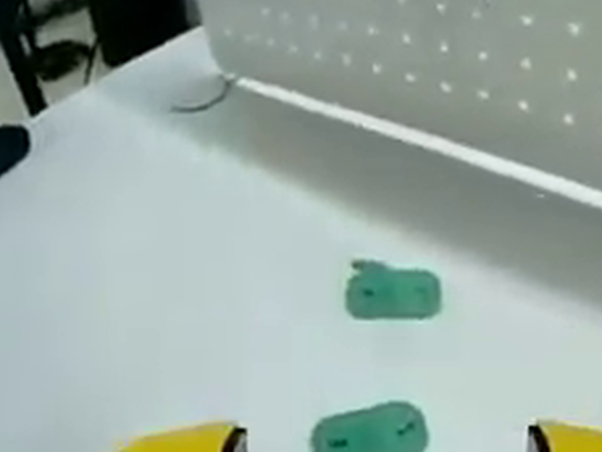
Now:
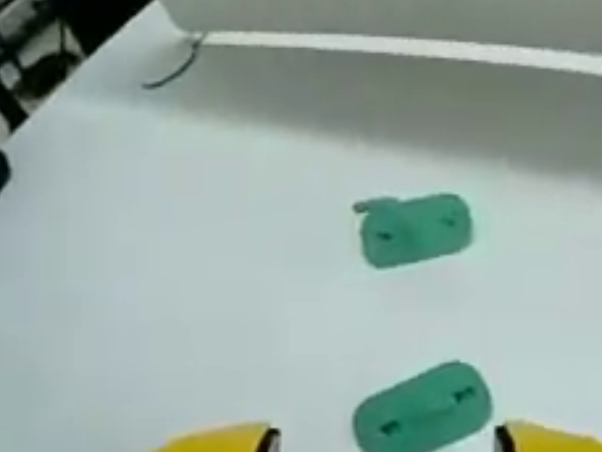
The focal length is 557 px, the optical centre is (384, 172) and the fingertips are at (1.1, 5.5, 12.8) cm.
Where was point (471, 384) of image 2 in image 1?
[413, 421]
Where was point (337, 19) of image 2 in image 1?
[362, 99]
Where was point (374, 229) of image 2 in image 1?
[360, 286]
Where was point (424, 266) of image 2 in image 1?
[394, 324]
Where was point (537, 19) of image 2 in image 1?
[530, 142]
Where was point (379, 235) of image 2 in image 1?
[364, 291]
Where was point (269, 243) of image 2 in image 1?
[263, 276]
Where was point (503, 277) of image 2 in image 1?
[461, 347]
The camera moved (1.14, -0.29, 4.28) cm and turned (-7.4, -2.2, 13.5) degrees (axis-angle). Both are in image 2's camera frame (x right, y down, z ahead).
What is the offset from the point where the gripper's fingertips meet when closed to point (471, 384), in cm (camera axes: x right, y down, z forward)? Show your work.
In image 1: (413, 421)
Lens distortion: too large to triangulate
Depth by eye: about 16.5 cm
Right of the camera: about 2.7 cm
Down from the camera: about 6.7 cm
Offset = (right, down, depth) - fingertips = (2.7, 6.7, 16.5) - (1.1, 5.5, 12.8) = (1.6, 1.2, 3.7) cm
Would closing now pinch that exact spot? no
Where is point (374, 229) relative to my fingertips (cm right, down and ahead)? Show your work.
In image 1: (360, 286)
Lens distortion: small
Without the rotation = (360, 286) rotated by (7.4, 2.2, -13.5) degrees = (400, 213)
Shift in x = 400 - 374 = 26 px
Pixels from centre = 400 - 384 = 16 px
Depth = (focal length * move right - pixels from centre * move ahead) / shift = (557 * 1.14 - 16 * 4.28) / 26 = (634.98 - 68.48) / 26 = 566.5 / 26 = 21.8 cm
Right of the camera = (x - centre x) * depth / focal length = (374 - 384) * 21.8 / 557 = -0.4 cm
Down from the camera = (y - centre y) * depth / focal length = (229 - 172) * 21.8 / 557 = 2.2 cm
Offset = (right, down, depth) - fingertips = (-0.4, 2.2, 21.8) - (1.1, 5.5, 12.8) = (-1.5, -3.3, 9.0) cm
Would closing now pinch that exact spot? no
